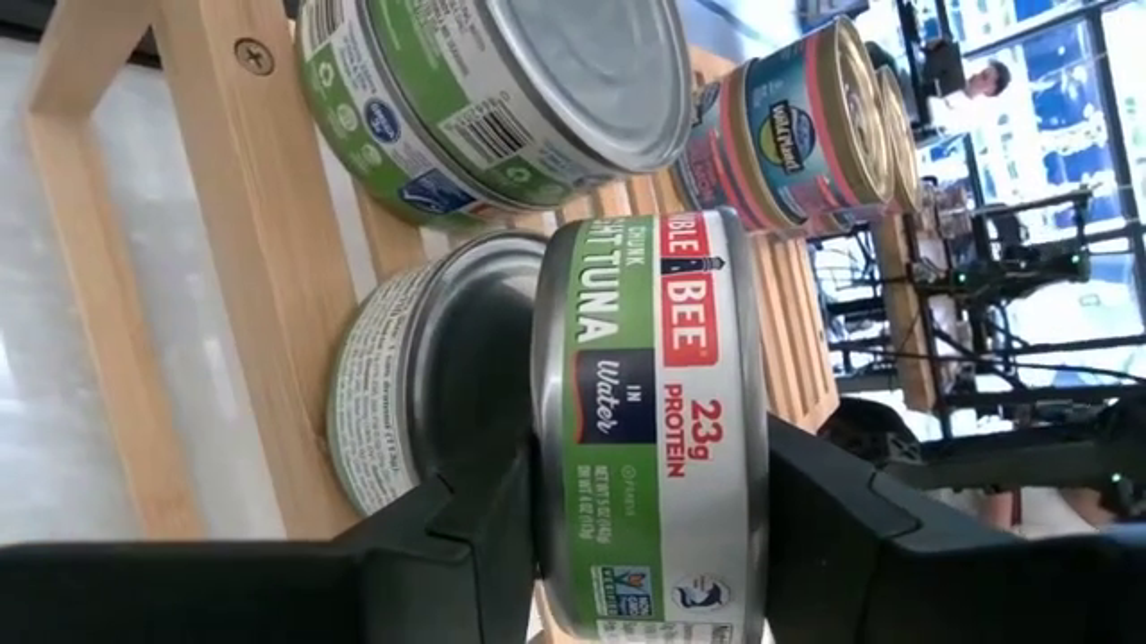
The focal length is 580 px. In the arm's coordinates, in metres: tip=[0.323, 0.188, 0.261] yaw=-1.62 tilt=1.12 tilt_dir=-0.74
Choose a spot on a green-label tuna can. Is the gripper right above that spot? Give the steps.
Green-label tuna can: at (649, 430)
Going straight down, the gripper lands at: (155, 511)
Error right in the image: about -0.024 m, after correcting for the viewing angle (in raw pixels, the point is right of the landing spot)
Error up in the image: about -0.008 m, after correcting for the viewing angle (in raw pixels, the point is above the landing spot)
Image right, in the arm's axes = (cos(yaw), sin(yaw)) = (cos(-1.62), sin(-1.62)) = (-0.049, -0.999)
Image up, in the arm's axes = (-sin(yaw), cos(yaw)) = (0.999, -0.049)
Move = error right * image right + error up * image up = -0.024 * (-0.049, -0.999) + (-0.008) * (0.999, -0.049) = (-0.007, 0.024) m
Goal = tip + move = (0.323, 0.188) + (-0.007, 0.024) = (0.316, 0.212) m
Distance to move = sqrt((-0.007)^2 + 0.024^2) = 0.025 m
Lined up (within 0.02 m)? 0.025 >= 0.02, so no
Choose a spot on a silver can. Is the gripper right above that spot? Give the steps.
Silver can: at (421, 387)
Going straight down, the gripper lands at: (155, 511)
Error right in the image: about -0.025 m, after correcting for the viewing angle (in raw pixels, the point is right of the landing spot)
Error up in the image: about 0.008 m
Image right, in the arm's axes = (cos(yaw), sin(yaw)) = (cos(-1.62), sin(-1.62)) = (-0.049, -0.999)
Image up, in the arm's axes = (-sin(yaw), cos(yaw)) = (0.999, -0.049)
Move = error right * image right + error up * image up = -0.025 * (-0.049, -0.999) + 0.008 * (0.999, -0.049) = (0.009, 0.025) m
Goal = tip + move = (0.323, 0.188) + (0.009, 0.025) = (0.332, 0.213) m
Distance to move = sqrt(0.009^2 + 0.025^2) = 0.027 m
Lined up (within 0.02 m)? 0.027 >= 0.02, so no
